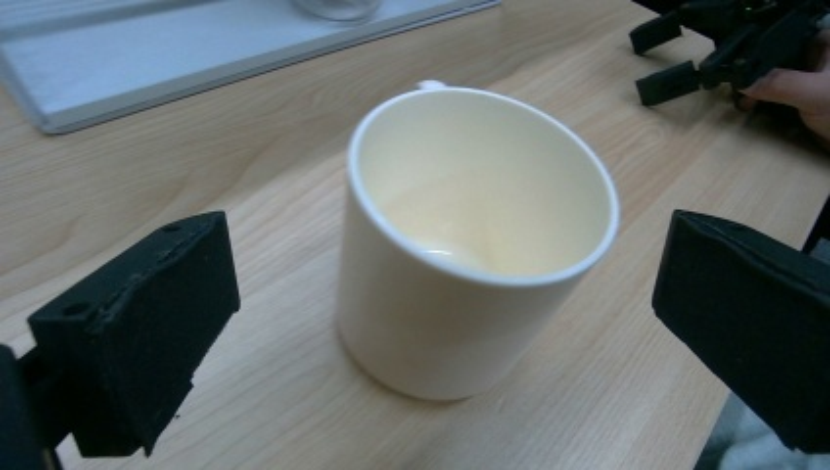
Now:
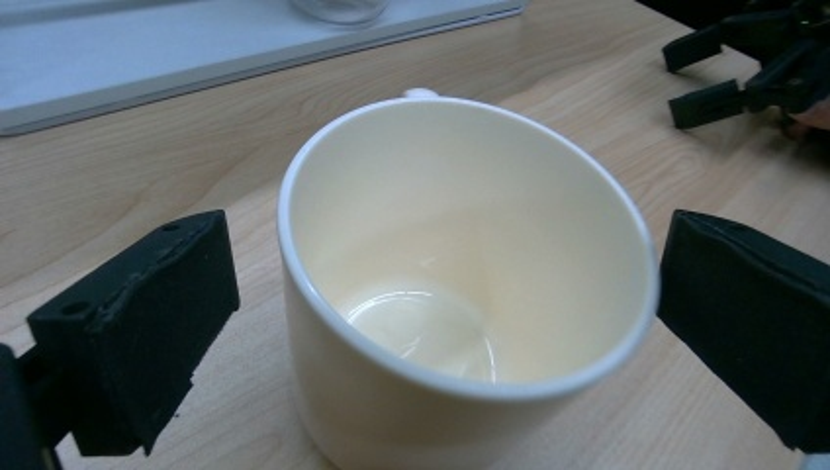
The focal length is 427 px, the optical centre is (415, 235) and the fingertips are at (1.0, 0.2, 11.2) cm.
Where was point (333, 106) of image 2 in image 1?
[341, 95]
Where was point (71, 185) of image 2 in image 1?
[123, 174]
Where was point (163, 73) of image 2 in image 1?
[189, 72]
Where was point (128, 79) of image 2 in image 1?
[159, 79]
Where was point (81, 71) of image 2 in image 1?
[116, 73]
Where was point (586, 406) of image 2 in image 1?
[571, 335]
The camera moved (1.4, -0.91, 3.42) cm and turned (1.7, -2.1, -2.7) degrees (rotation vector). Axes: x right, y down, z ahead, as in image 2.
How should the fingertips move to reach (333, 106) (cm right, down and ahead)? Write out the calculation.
Match in image 1: (341, 95)
Lens distortion: small
Without the rotation = (341, 95) rotated by (-1.7, 2.1, 2.7) degrees = (364, 107)
Disparity in x = 364 - 333 = 31 px
Pixels from centre = 364 - 415 = -51 px
Depth = (focal length * move right - pixels from centre * move ahead) / disparity = (427 * 1.4 - (-51) * 3.42) / 31 = (597.8 - (-174.42)) / 31 = 772.22 / 31 = 24.9 cm
Right of the camera = (x - centre x) * depth / focal length = (333 - 415) * 24.9 / 427 = -4.8 cm
Down from the camera = (y - centre y) * depth / focal length = (106 - 235) * 24.9 / 427 = -7.5 cm
From the fingertips = (right, down, depth) - fingertips = (-4.8, -7.5, 24.9) - (1.0, 0.2, 11.2) = (-5.8, -7.7, 13.7) cm
Between the fingers? no
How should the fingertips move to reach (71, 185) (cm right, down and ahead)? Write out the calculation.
Match in image 1: (123, 174)
Lens distortion: small
Without the rotation = (123, 174) rotated by (-1.7, 2.1, 2.7) degrees = (149, 175)
Disparity in x = 149 - 71 = 78 px
Pixels from centre = 149 - 415 = -266 px
Depth = (focal length * move right - pixels from centre * move ahead) / disparity = (427 * 1.4 - (-266) * 3.42) / 78 = (597.8 - (-909.72)) / 78 = 1507.52 / 78 = 19.3 cm
Right of the camera: about -15.7 cm
Down from the camera: about -2.3 cm
From the fingertips = (right, down, depth) - fingertips = (-15.7, -2.3, 19.3) - (1.0, 0.2, 11.2) = (-16.7, -2.5, 8.1) cm
Between the fingers? no
